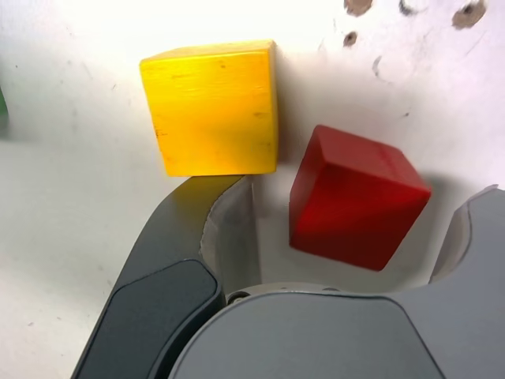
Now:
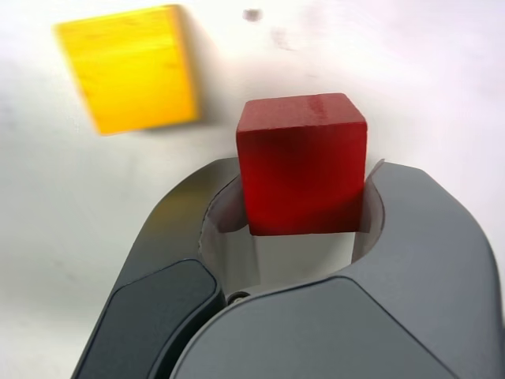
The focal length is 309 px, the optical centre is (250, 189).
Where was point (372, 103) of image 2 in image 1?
[471, 150]
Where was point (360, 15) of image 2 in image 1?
[480, 49]
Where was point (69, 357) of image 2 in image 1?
hidden
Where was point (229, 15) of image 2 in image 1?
[322, 36]
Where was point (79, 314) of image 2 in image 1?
hidden
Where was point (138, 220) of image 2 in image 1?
hidden
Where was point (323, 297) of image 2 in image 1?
on the gripper
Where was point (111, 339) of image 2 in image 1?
on the gripper
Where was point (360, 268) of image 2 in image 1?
on the gripper
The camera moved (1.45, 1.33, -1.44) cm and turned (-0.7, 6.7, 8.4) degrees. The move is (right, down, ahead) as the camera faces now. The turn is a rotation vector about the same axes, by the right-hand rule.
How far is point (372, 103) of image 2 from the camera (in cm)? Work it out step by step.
In image 1: (471, 150)
Lens distortion: small
Corrected for the turn = (471, 150) rotated by (0.7, -6.7, -8.4) degrees = (413, 122)
Parallax in x = 413 - 372 = 41 px
Pixels from centre = 413 - 250 = 163 px
Depth = (focal length · move right - pixels from centre · move ahead) / parallax = (309 · 1.45 - 163 · (-1.44)) / 41 = (448.05 - (-234.72)) / 41 = 682.77 / 41 = 16.7 cm
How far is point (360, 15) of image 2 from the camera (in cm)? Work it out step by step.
In image 1: (480, 49)
Lens distortion: small
Corrected for the turn = (480, 49) rotated by (0.7, -6.7, -8.4) degrees = (408, 27)
Parallax in x = 408 - 360 = 48 px
Pixels from centre = 408 - 250 = 158 px
Depth = (focal length · move right - pixels from centre · move ahead) / parallax = (309 · 1.45 - 158 · (-1.44)) / 48 = (448.05 - (-227.52)) / 48 = 675.57 / 48 = 14.1 cm
